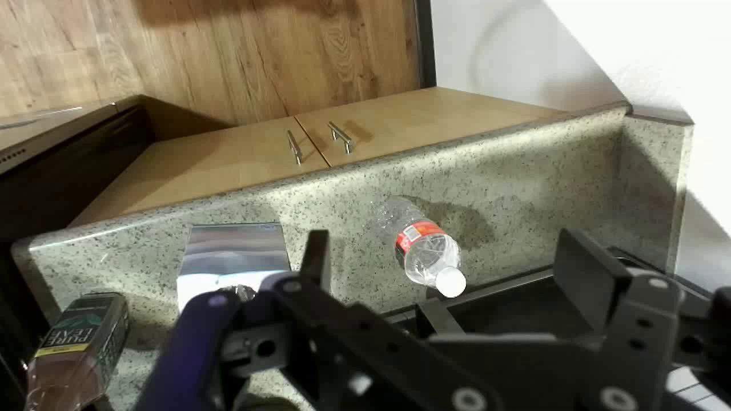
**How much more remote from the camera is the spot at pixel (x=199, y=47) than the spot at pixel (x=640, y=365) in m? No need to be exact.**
1.14 m.

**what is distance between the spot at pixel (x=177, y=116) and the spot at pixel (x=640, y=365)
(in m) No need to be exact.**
1.37 m.

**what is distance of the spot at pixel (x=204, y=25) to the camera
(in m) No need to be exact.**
1.20 m.

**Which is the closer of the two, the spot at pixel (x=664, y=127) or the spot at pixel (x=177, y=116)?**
The spot at pixel (x=664, y=127).

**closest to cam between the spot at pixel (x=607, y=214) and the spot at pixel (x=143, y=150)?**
The spot at pixel (x=607, y=214).

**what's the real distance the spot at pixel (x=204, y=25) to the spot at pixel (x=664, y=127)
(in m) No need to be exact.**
1.15 m.

